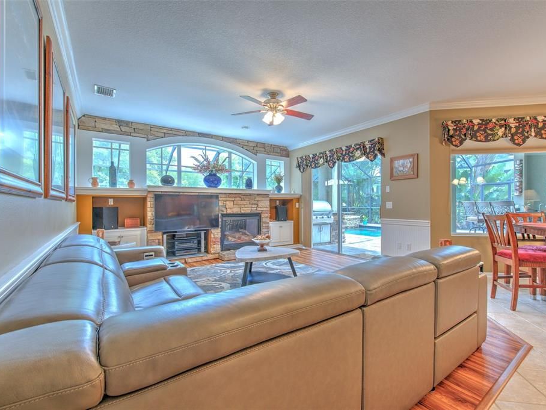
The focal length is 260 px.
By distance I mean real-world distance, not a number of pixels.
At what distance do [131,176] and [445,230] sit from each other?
216 inches

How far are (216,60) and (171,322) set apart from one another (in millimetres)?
2817

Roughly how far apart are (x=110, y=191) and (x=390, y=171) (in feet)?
15.9

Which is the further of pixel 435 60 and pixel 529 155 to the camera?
pixel 529 155

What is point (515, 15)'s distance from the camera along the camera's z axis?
6.58 ft

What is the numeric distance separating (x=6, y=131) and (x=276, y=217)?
567cm

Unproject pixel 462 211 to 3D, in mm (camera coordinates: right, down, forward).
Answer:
(3103, 110, 4071)

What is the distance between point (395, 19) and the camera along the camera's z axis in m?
2.10

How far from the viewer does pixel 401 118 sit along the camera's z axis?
4.25 metres

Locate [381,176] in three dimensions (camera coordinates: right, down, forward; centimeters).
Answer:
(202, -52, 469)

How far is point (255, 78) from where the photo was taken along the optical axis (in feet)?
10.3

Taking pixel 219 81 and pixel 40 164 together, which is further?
pixel 219 81

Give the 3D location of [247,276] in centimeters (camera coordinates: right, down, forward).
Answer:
(-34, 96, 351)

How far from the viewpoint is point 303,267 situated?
455 cm

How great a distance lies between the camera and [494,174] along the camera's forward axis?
4019 mm

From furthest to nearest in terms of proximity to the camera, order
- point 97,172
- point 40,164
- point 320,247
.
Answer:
point 320,247
point 97,172
point 40,164

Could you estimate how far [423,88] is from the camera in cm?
331

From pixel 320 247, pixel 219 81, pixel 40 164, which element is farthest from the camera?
pixel 320 247

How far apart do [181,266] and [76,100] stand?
302 centimetres

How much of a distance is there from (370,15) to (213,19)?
4.26 ft

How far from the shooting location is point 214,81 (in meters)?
3.25

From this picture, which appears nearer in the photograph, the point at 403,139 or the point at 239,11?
the point at 239,11

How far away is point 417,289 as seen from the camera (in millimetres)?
1271
